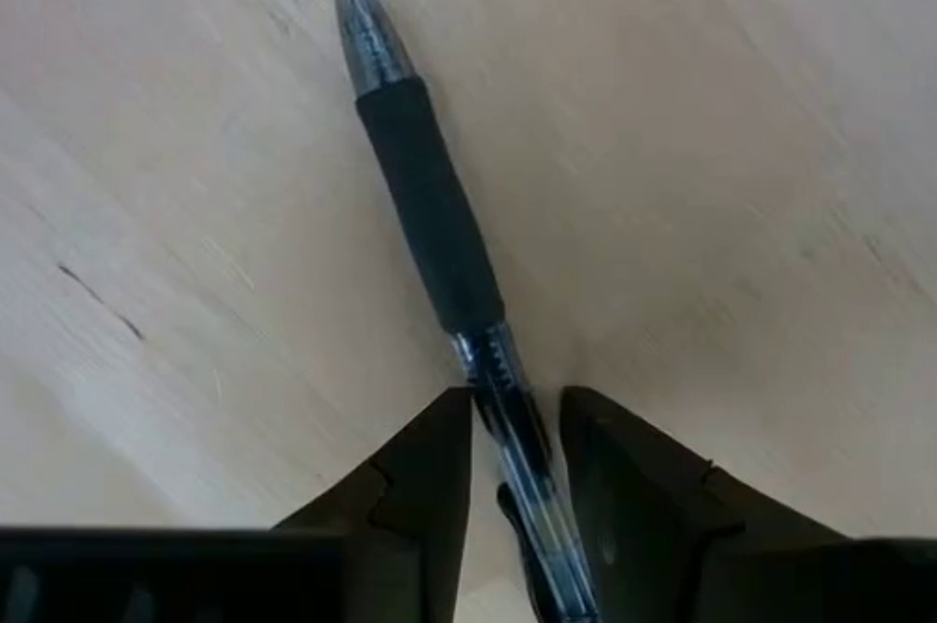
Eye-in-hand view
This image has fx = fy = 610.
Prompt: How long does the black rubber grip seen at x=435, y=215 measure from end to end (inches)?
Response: 1.5 inches

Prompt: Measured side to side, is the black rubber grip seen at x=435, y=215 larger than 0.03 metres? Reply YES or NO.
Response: NO

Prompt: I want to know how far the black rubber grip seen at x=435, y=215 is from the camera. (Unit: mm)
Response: 90 millimetres

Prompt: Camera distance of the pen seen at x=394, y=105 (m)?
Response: 0.086 metres

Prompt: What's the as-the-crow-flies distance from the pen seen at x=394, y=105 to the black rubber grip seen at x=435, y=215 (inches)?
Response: 0.7 inches

